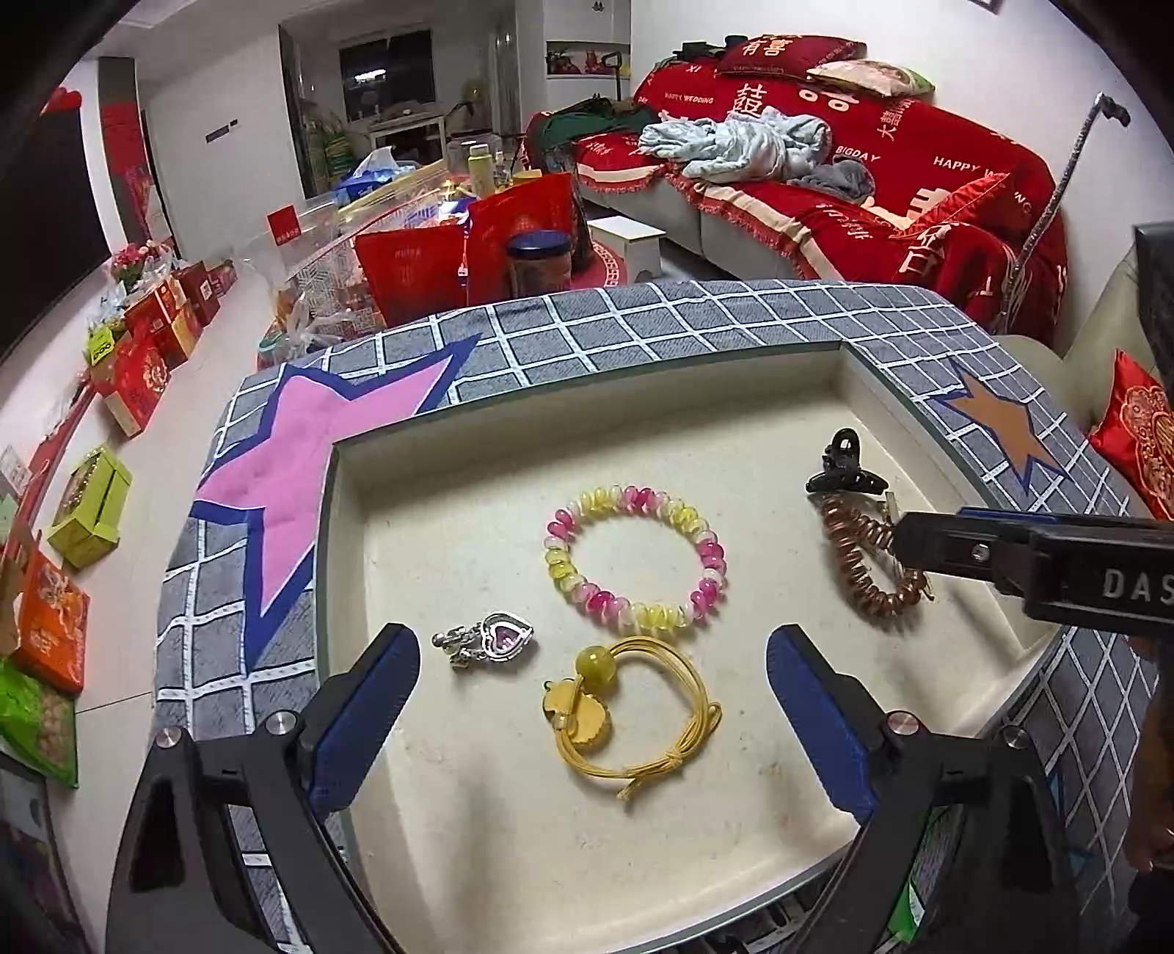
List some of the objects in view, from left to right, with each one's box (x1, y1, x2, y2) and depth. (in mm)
white shallow tray: [316, 346, 1054, 954], 116 mm
red gift bag: [354, 224, 465, 327], 532 mm
red gift bag: [467, 173, 575, 306], 599 mm
silver heart pendant: [480, 612, 534, 663], 157 mm
plastic jar: [507, 230, 572, 298], 572 mm
yellow elastic hair tie: [543, 636, 722, 800], 135 mm
pink yellow beaded bracelet: [544, 485, 727, 635], 160 mm
light blue blanket: [639, 106, 832, 183], 1021 mm
black hair claw clip: [806, 428, 889, 495], 191 mm
brown coiled hair tie: [820, 492, 933, 619], 178 mm

